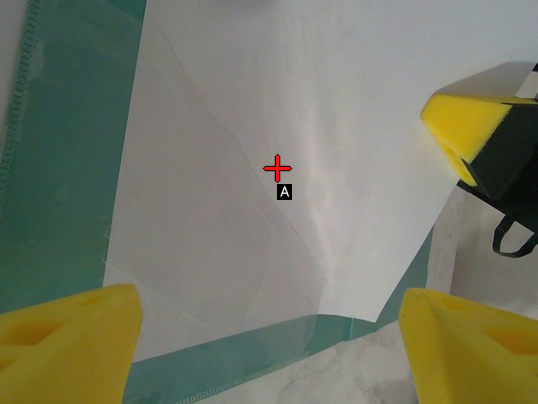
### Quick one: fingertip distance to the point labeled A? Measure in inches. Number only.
4.3

